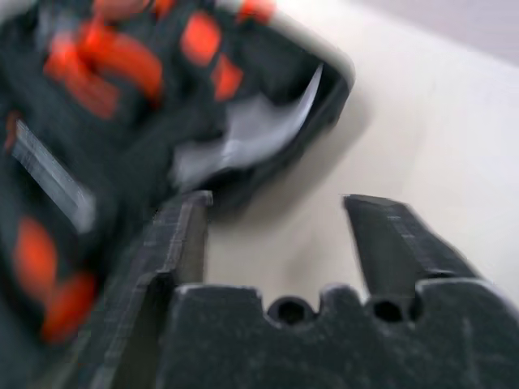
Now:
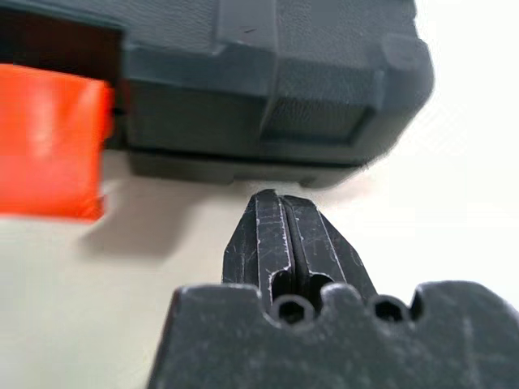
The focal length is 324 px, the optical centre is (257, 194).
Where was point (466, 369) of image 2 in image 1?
on the gripper
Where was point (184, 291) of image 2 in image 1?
on the gripper
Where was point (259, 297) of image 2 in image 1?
on the gripper
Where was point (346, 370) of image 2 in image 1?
on the gripper
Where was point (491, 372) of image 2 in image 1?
on the gripper
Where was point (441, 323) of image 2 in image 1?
on the gripper
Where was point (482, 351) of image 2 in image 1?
on the gripper
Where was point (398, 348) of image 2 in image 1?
on the gripper
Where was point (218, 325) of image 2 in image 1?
on the gripper
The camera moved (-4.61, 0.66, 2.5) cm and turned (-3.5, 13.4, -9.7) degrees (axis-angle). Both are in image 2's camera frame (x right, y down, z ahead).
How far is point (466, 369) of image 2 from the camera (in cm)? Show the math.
Same point in image 1: it moves with the camera, so can't triangulate
Estimated depth ≈ 4.1 cm
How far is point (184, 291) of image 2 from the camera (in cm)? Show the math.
Same point in image 1: it moves with the camera, so can't triangulate
Estimated depth ≈ 5.1 cm
